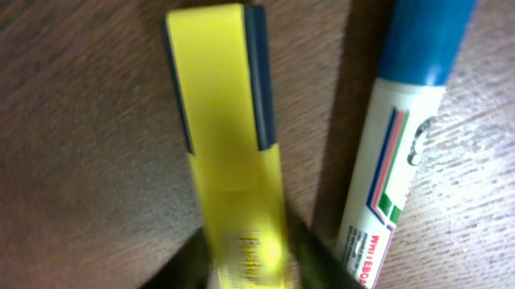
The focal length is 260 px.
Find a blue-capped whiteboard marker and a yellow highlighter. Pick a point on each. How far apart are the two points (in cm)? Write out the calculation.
Blue-capped whiteboard marker: at (402, 137), depth ≈ 6.1 cm
Yellow highlighter: at (229, 120), depth ≈ 6.2 cm
Gap in the image plane ≈ 4.1 cm
Depth gap = 6.2 − 6.1 = 0.1 cm
Straight-line distance = √(gap in the image plane² + depth gap²) = √(4.1² + 0.1²) = 4.1 cm
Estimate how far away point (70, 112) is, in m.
0.079
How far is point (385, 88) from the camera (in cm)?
6.1
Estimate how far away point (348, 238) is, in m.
0.080
